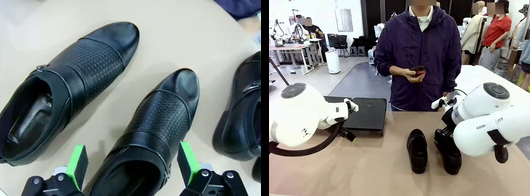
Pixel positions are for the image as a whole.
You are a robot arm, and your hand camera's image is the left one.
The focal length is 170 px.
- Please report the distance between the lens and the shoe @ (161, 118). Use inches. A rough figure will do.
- 8 in.
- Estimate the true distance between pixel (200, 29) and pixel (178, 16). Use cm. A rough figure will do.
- 5 cm.
